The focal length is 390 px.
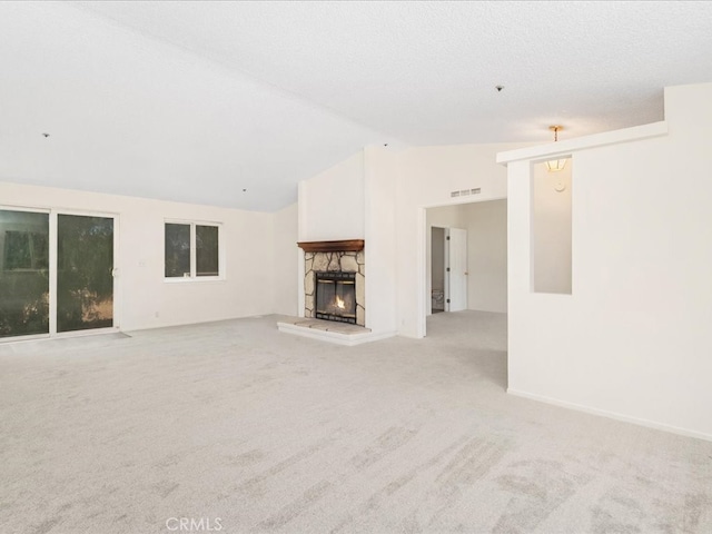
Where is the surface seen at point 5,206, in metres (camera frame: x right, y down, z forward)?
(-5.18, -0.89, 5.71)

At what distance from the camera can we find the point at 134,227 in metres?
6.91

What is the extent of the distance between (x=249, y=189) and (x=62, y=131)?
3153 millimetres

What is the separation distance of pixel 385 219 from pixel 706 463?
472 cm

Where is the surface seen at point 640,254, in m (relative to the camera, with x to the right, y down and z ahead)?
(2.09, -0.09, 2.85)

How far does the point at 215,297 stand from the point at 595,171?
7135mm

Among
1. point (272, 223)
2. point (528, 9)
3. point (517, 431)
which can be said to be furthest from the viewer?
point (272, 223)

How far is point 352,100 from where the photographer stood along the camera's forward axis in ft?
13.2

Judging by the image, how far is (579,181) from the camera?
3146 mm

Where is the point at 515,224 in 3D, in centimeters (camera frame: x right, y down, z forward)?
(145, -39, 350)

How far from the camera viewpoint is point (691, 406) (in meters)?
2.67

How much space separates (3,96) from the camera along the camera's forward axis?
12.3 feet

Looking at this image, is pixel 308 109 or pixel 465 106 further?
pixel 308 109

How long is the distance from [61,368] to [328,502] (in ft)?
13.1

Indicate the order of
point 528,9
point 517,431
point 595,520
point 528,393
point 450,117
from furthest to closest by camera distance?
point 450,117
point 528,393
point 517,431
point 528,9
point 595,520

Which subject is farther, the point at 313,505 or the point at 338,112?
the point at 338,112

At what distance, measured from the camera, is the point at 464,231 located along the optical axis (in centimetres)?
950

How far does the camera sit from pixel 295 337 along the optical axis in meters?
6.13

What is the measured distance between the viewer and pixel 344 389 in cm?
362

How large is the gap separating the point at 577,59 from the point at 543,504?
110 inches

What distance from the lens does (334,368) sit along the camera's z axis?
171 inches

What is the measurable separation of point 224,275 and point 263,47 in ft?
19.7

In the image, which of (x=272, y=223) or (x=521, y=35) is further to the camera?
(x=272, y=223)
